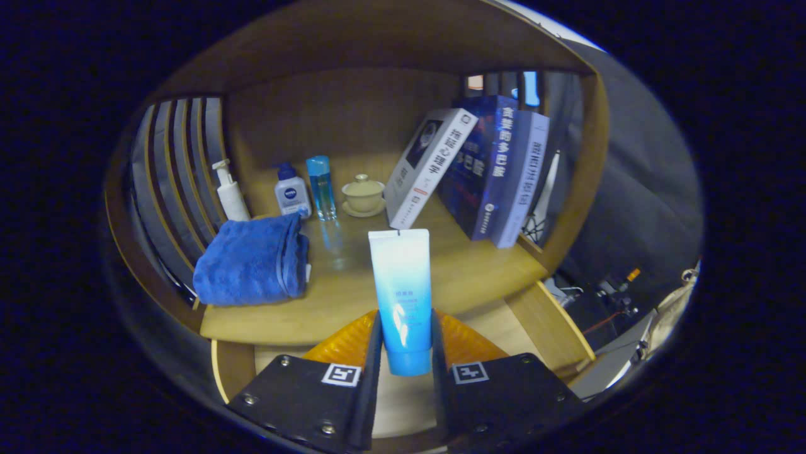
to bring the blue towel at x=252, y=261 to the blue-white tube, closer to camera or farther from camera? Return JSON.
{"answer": "closer"}
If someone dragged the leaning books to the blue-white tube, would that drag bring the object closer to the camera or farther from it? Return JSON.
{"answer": "closer"}
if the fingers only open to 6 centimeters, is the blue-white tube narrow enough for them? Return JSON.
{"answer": true}
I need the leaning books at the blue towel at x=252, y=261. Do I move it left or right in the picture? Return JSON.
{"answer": "left"}
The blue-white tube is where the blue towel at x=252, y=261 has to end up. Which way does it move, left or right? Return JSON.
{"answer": "right"}
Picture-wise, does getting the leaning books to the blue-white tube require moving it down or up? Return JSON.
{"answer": "down"}
